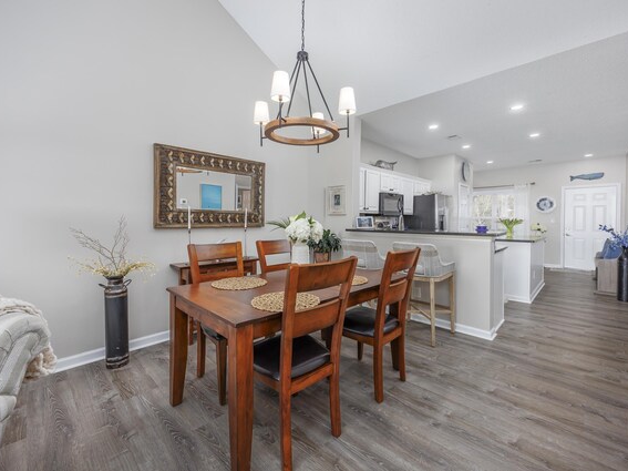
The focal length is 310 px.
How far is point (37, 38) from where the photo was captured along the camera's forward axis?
7.32ft

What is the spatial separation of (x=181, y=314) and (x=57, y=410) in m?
1.01

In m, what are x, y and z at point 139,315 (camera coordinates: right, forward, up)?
(-1.65, 2.83, -0.75)

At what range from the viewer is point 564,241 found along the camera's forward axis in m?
7.43

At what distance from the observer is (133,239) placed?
2.76 meters

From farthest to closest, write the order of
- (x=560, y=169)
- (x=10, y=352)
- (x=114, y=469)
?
(x=560, y=169)
(x=114, y=469)
(x=10, y=352)

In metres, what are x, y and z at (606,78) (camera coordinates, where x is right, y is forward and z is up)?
(2.90, 3.12, 1.56)

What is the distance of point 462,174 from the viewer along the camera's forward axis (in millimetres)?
6849

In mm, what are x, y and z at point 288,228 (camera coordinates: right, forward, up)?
(-172, 2033, 44)

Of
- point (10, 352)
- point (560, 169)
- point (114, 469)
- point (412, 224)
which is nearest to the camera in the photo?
point (10, 352)

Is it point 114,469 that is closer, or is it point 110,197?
point 114,469

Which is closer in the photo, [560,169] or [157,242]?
[157,242]

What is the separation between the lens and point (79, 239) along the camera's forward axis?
2.46 m

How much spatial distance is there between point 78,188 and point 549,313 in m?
5.31

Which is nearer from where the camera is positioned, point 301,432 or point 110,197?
point 301,432

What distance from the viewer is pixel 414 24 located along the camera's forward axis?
9.29 feet

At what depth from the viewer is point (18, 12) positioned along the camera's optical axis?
7.09 ft

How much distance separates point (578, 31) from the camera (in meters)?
2.52

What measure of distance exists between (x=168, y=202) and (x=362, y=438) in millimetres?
2537

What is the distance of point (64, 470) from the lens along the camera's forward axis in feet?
4.68

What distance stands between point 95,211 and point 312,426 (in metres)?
2.38

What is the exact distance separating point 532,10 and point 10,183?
4155 mm

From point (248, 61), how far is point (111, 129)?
1.79m
